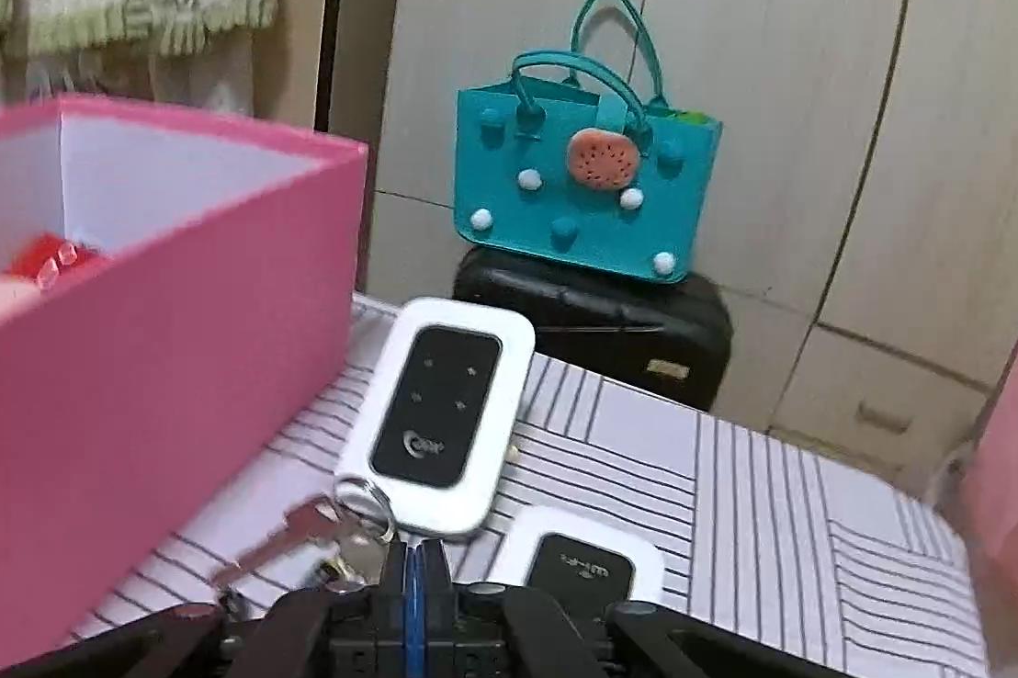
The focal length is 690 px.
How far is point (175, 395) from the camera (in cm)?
20.4
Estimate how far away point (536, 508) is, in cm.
25.3
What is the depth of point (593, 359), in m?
0.811
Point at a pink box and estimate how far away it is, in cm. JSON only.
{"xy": [37, 412], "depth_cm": 14.9}
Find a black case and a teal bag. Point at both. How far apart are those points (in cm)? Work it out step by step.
Black case: pixel (606, 319), depth ≈ 78.5 cm
Teal bag: pixel (593, 173), depth ≈ 72.4 cm
Offset in the image plane ≈ 16.2 cm
Depth offset = 78.5 − 72.4 = 6.1 cm
Straight-line distance = √(offset in the image plane² + depth offset²) = √(16.2² + 6.1²) = 17.3 cm
